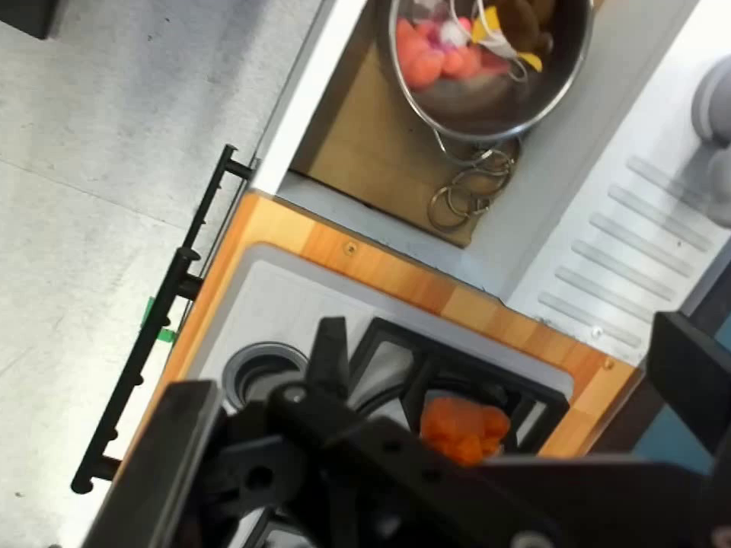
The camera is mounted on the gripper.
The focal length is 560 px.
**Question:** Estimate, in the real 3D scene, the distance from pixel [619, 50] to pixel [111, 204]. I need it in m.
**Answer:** Just about 0.746 meters.

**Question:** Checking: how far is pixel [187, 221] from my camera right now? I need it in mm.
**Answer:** Maybe 875 millimeters.

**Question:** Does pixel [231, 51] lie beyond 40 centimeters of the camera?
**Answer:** Yes.

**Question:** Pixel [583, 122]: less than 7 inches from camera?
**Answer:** No.

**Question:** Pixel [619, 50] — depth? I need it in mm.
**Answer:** Estimated at 317 millimeters.

